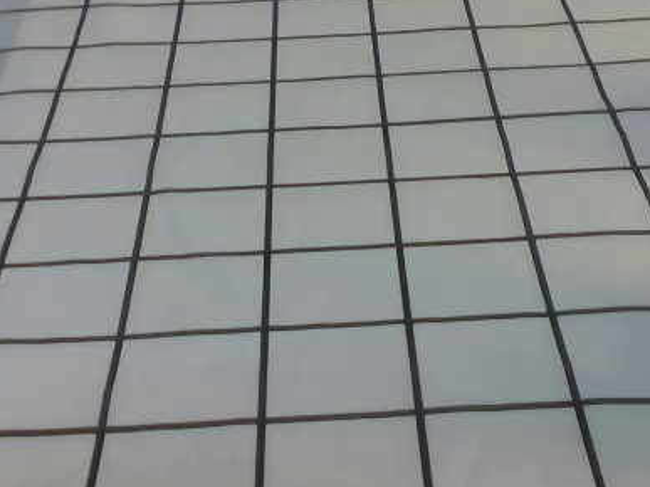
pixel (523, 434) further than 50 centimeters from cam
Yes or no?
No.
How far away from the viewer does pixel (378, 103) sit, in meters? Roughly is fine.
That's 0.47 meters.
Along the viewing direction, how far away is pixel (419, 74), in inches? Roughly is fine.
19 inches, roughly.
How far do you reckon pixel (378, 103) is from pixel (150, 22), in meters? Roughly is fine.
About 0.14 meters apart.
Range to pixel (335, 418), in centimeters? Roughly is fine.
Looks like 33 centimeters.
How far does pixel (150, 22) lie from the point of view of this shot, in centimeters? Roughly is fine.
It's roughly 54 centimeters from the lens.
